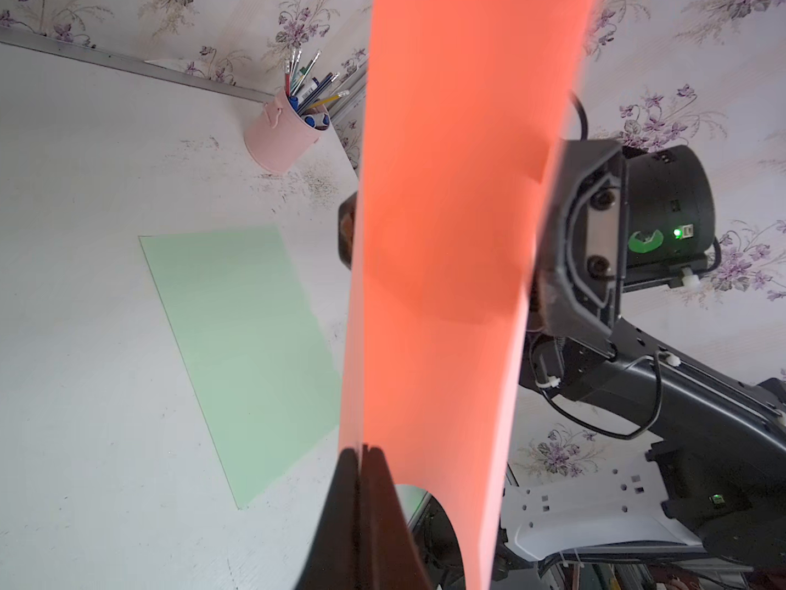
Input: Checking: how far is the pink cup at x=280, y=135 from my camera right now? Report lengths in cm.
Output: Estimated at 58.3 centimeters.
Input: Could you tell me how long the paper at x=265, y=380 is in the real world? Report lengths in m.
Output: Somewhere around 0.295 meters.
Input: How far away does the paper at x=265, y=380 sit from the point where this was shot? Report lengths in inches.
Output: 18.3 inches from the camera.
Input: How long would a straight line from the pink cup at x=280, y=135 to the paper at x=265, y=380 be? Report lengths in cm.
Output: 34.5 centimeters
